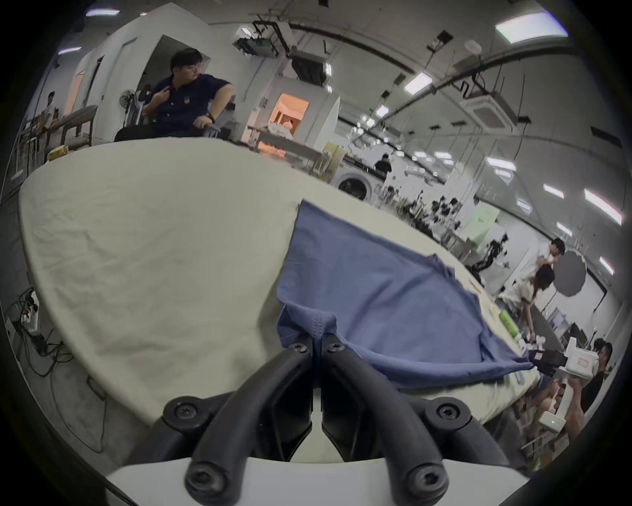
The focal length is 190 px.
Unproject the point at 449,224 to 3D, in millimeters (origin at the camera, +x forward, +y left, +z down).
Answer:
(4446, -3827, -831)

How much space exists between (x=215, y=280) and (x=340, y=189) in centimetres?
220.5

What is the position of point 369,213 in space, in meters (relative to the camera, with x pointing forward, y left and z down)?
(0.867, -0.258, -0.193)

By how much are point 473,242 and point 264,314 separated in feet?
19.333

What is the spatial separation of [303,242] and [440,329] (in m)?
0.312

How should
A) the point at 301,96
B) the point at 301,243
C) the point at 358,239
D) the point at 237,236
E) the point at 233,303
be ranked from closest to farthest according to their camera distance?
1. the point at 233,303
2. the point at 237,236
3. the point at 301,243
4. the point at 358,239
5. the point at 301,96

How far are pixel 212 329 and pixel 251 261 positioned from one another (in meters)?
0.111

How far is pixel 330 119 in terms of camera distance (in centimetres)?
595.4

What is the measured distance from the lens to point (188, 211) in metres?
0.248

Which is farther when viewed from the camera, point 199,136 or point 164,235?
point 199,136

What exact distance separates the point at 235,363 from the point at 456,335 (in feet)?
1.335

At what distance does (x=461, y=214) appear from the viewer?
5921mm

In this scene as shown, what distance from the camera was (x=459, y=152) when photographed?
5523mm

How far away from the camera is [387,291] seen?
1.021 ft

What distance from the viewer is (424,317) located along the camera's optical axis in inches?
11.89

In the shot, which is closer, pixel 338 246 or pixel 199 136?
pixel 338 246

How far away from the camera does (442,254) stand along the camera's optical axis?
0.990m

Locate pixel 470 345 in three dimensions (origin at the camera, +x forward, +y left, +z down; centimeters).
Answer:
(28.6, -33.9, 20.2)

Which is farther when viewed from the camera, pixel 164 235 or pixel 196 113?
pixel 196 113

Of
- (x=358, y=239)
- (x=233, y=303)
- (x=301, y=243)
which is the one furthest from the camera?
(x=358, y=239)

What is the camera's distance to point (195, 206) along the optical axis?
270mm

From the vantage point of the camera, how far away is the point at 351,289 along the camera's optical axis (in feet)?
0.903

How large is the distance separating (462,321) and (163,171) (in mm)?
817
